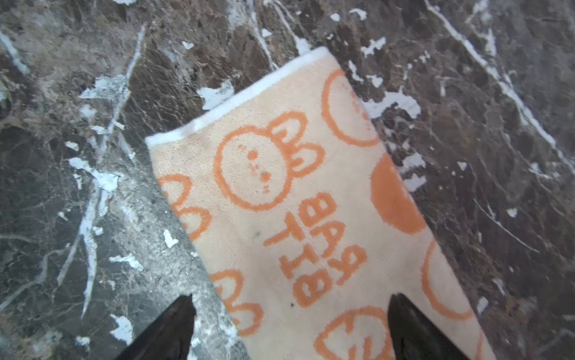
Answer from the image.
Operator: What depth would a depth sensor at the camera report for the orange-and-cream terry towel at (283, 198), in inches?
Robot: About 5.9 inches
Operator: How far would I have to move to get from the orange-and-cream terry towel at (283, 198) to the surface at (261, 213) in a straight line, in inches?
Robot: About 0.6 inches
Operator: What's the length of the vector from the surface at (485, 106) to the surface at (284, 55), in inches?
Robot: About 6.2 inches
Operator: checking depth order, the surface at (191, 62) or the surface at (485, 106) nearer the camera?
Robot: The surface at (191, 62)
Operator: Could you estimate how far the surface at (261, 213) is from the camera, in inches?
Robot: About 5.8 inches
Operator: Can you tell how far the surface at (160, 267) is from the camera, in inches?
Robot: About 6.0 inches
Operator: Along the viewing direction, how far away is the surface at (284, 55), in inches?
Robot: About 6.4 inches
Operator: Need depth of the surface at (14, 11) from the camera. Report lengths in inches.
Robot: About 5.7 inches
